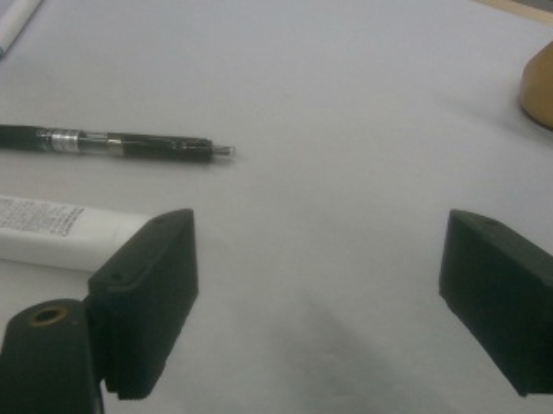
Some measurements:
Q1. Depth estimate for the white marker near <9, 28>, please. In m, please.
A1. Approximately 0.260 m.

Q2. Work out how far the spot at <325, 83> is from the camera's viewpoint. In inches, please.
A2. That's 9.5 in.

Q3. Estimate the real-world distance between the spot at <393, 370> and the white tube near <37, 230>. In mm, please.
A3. About 134 mm, straight-line.

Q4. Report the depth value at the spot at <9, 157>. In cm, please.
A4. It's 19.1 cm away.

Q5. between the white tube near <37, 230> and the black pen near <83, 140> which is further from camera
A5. The black pen, I'd say.

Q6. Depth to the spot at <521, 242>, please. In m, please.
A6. The camera is 0.079 m from the spot at <521, 242>.

